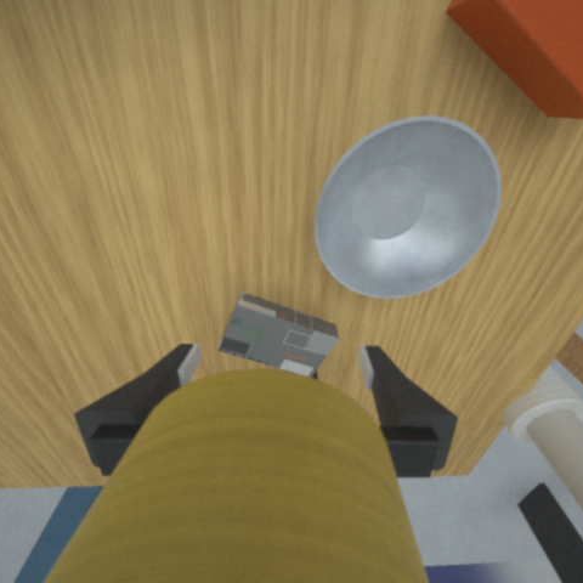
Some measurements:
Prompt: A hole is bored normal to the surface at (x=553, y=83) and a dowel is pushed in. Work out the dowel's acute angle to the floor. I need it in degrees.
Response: Approx. 0°.

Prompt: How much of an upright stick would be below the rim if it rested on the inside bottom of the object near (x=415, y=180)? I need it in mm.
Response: Approx. 37 mm.

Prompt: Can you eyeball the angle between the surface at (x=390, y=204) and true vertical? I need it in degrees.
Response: Approx. 90°.

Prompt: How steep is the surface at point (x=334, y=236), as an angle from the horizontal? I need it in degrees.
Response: Approx. 49°.

